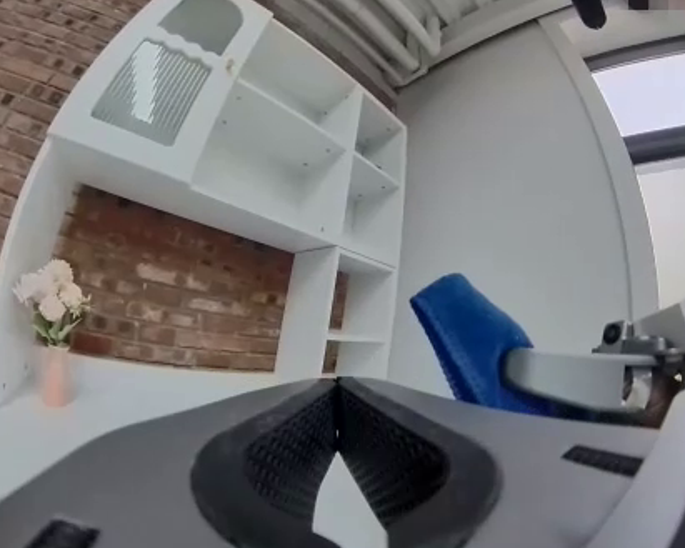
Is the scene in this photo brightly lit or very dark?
Brightly lit
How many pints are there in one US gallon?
There are eight pints in one US gallon.
Tell me which of the cloth at (477, 343) and point (117, 112) sits nearer to the lens.
the cloth at (477, 343)
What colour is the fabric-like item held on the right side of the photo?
The fabric-like item is blue.
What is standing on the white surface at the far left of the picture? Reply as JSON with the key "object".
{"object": "vase of flowers"}
